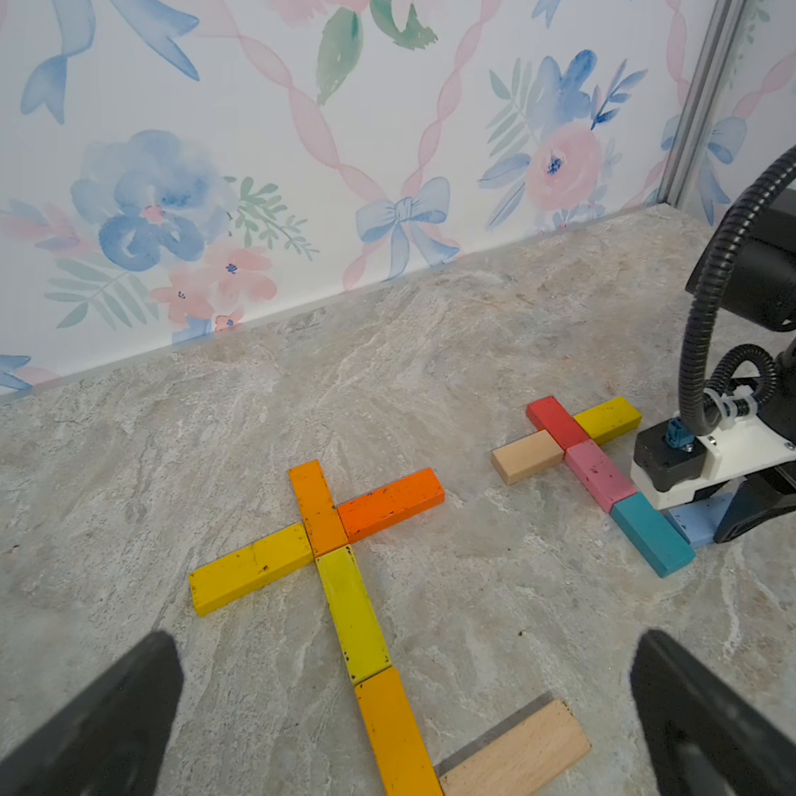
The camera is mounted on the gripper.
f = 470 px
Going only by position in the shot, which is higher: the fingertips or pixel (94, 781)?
the fingertips
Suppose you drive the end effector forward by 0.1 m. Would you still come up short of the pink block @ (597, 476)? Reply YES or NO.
YES
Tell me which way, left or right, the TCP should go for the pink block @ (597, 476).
right
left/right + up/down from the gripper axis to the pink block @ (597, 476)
right: 0.163 m / down: 0.170 m
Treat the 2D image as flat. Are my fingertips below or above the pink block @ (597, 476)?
below
